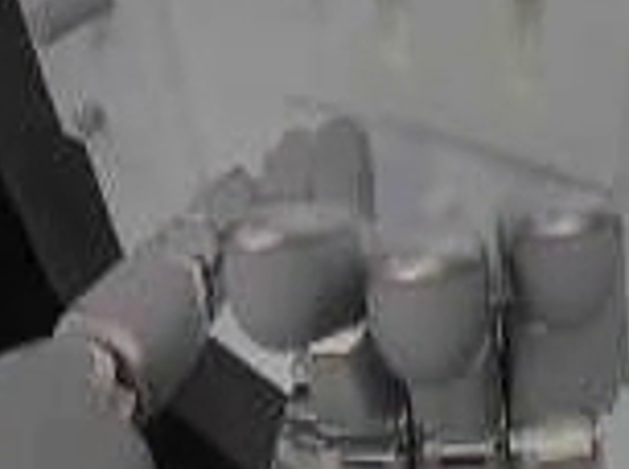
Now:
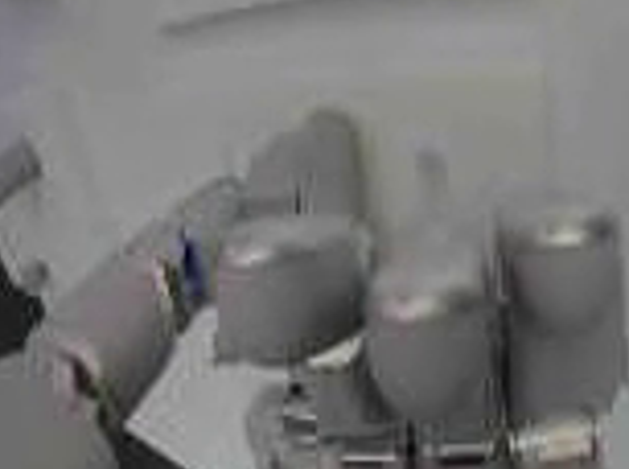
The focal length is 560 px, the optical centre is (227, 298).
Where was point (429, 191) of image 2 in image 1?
[519, 34]
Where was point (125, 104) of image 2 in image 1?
out of view
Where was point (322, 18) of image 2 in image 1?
out of view
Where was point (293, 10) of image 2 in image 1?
out of view
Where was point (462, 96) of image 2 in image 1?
out of view
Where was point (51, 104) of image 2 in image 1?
out of view
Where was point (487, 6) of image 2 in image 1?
out of view
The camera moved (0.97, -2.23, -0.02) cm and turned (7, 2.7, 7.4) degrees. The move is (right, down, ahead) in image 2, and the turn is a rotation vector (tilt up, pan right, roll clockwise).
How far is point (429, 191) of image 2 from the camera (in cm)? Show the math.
In image 1: (519, 34)
Lens distortion: too large to triangulate
Estimated depth ≈ 12.0 cm
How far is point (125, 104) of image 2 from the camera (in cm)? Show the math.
In image 1: out of view, so can't triangulate
Estimated depth ≈ 19.0 cm
